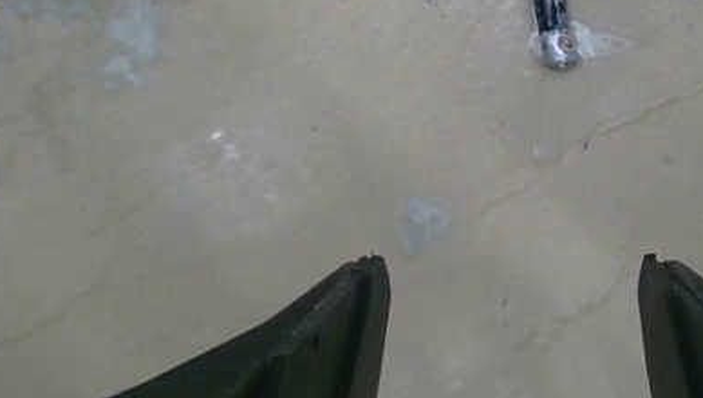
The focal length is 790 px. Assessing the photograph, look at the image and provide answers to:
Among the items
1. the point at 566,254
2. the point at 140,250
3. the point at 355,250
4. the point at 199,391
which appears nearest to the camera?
the point at 199,391

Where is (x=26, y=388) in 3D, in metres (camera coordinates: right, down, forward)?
(-0.102, 0.060, 0.288)

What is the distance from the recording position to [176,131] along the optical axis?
261 millimetres

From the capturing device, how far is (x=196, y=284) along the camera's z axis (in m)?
0.265

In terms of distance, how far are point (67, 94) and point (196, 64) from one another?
0.045 meters

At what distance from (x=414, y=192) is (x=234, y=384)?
6.12 inches

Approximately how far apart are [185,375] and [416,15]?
6.32 inches

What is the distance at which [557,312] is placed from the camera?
22.9 centimetres

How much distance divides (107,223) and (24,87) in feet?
0.169

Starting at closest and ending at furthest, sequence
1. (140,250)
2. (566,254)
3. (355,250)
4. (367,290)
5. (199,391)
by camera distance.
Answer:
1. (199,391)
2. (367,290)
3. (566,254)
4. (355,250)
5. (140,250)

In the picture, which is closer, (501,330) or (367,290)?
(367,290)

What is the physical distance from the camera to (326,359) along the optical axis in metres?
0.105

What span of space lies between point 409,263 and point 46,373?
4.99 inches

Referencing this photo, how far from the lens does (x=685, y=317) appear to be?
10.1 centimetres

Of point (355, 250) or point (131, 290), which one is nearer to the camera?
point (355, 250)

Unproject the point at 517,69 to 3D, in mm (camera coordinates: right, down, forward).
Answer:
(49, -38, 225)

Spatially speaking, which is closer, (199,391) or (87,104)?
(199,391)

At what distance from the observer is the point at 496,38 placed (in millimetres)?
226

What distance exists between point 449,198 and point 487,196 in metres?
0.011

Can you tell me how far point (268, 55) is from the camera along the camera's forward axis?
24.9 cm

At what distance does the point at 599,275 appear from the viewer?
22.4 centimetres

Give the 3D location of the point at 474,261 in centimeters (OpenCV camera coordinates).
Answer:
(3.7, 1.9, 23.5)

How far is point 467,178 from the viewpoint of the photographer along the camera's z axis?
23.3 centimetres
